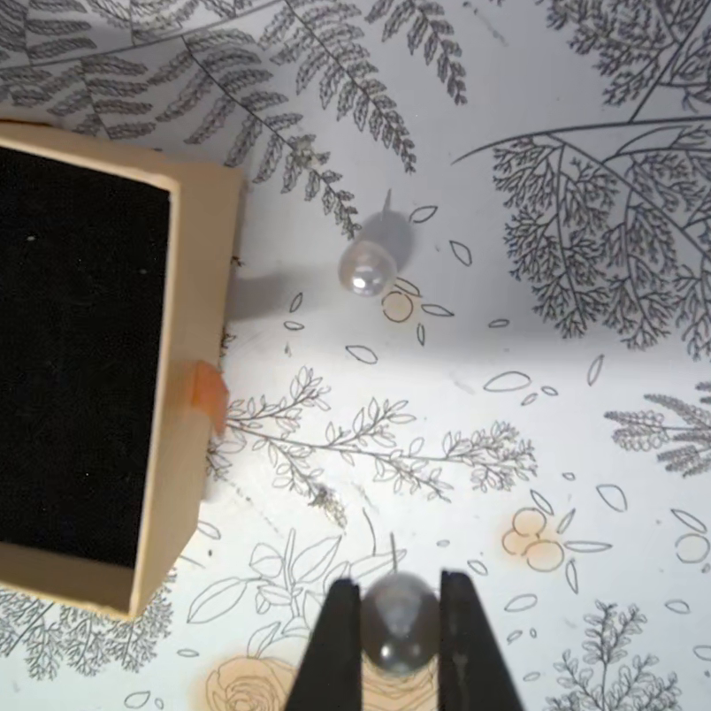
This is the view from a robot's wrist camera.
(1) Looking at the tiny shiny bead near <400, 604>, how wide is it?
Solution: 1.1 cm
